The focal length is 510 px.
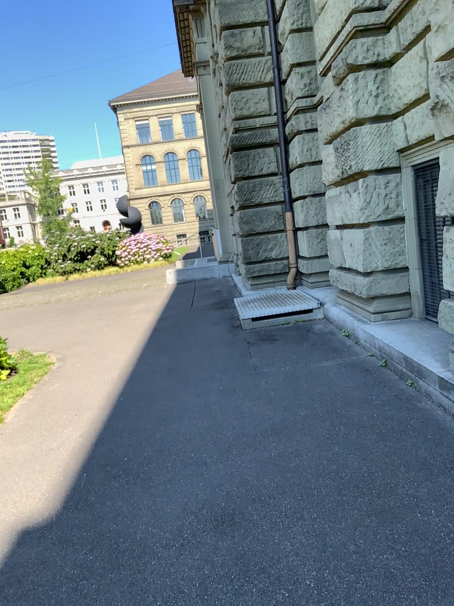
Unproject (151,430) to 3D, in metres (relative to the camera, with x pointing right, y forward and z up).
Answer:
(-0.57, 3.88, -1.03)

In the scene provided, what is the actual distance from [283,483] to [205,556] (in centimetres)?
70

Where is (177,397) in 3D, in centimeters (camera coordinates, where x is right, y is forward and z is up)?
(-43, 453, -91)

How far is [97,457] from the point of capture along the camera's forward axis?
3557 millimetres

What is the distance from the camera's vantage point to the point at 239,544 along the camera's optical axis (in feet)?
7.82

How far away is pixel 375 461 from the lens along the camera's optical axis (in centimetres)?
296

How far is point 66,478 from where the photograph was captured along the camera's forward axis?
10.7ft

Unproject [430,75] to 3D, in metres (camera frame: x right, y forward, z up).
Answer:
(1.36, 3.37, 1.47)

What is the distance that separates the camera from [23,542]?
8.67ft

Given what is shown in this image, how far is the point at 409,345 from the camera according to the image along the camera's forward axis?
4418mm

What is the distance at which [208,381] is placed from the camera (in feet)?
16.0

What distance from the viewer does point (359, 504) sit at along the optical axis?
2.57 m

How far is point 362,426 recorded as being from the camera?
11.4 feet

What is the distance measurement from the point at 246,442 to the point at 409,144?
3088mm

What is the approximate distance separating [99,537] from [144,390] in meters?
2.27

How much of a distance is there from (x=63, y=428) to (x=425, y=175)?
13.1ft

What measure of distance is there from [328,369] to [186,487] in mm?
2219

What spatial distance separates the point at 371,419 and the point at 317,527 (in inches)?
51.1
